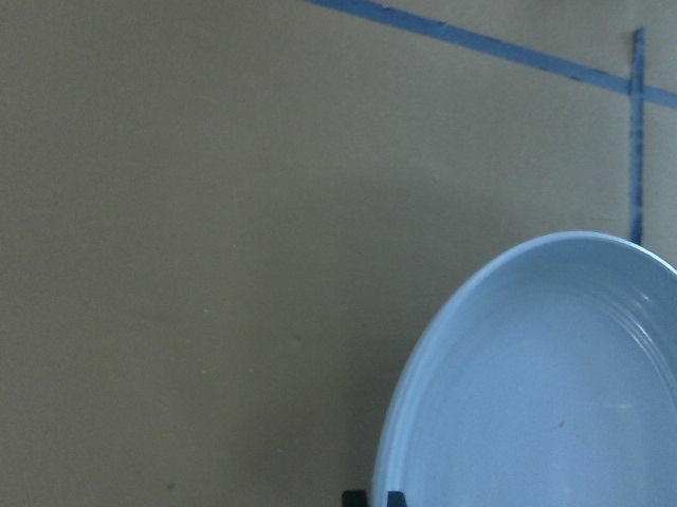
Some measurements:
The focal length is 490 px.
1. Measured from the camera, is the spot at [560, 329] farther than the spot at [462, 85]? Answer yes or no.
no
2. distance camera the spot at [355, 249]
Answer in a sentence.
It's about 22.4 cm away.
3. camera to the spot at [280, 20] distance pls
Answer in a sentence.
I'd say 22.1 cm.
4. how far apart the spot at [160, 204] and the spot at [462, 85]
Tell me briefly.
approx 15.9 cm
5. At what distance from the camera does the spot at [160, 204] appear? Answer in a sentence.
The depth is 19.8 cm.
